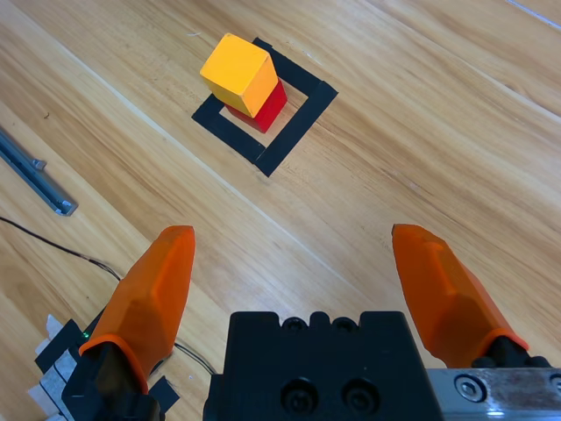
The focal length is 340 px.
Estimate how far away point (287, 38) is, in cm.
33.4
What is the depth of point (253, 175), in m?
0.32
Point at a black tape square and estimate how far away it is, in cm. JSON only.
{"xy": [266, 158], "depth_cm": 32.2}
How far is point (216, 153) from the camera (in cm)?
33.1
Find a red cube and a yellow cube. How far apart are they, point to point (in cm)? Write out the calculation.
Red cube: at (269, 111), depth ~ 30.1 cm
Yellow cube: at (238, 72), depth ~ 24.8 cm
Gap in the image plane ~ 2.4 cm
Depth gap = 30.1 - 24.8 = 5.3 cm
Distance = sqrt(gap in the image plane**2 + depth gap**2) = sqrt(2.4**2 + 5.3**2) = 5.8 cm
